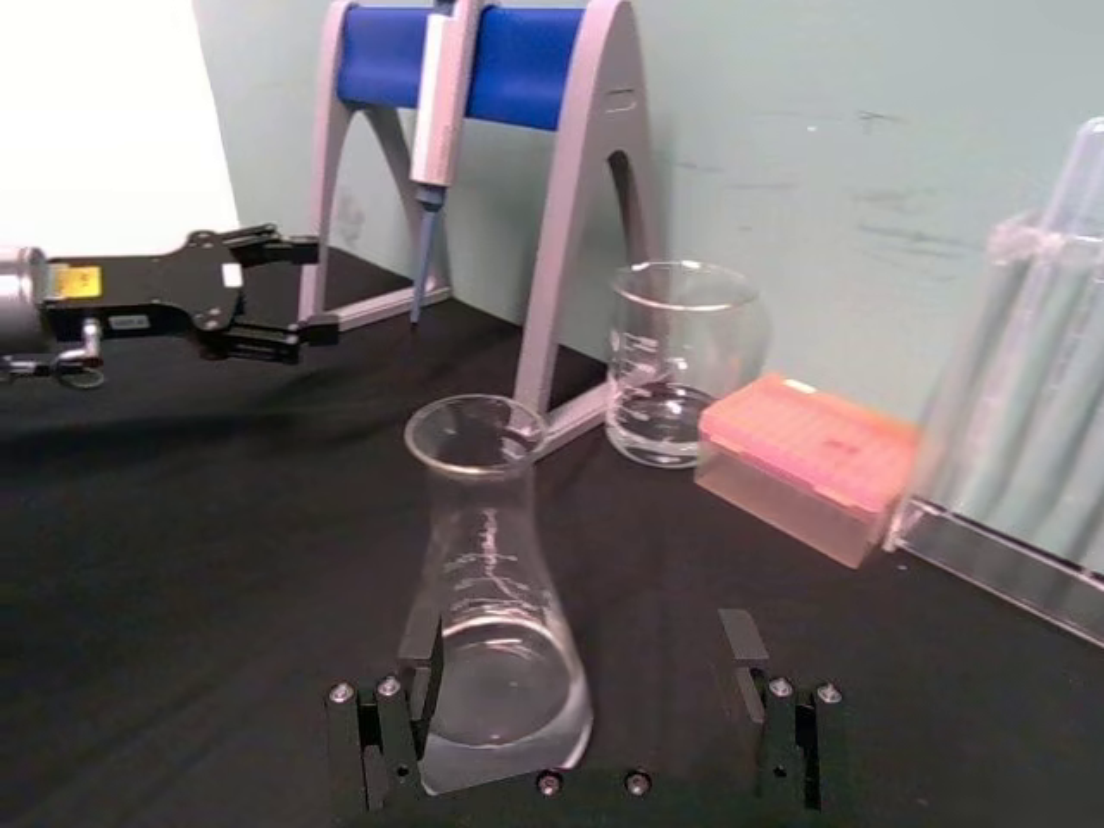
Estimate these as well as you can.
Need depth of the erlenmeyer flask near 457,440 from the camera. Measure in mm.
226mm
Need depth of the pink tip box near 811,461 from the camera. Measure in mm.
376mm
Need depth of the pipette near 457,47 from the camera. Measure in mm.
422mm
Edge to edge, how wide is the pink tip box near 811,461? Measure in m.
0.116m
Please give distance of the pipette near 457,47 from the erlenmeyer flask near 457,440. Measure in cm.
31.0cm
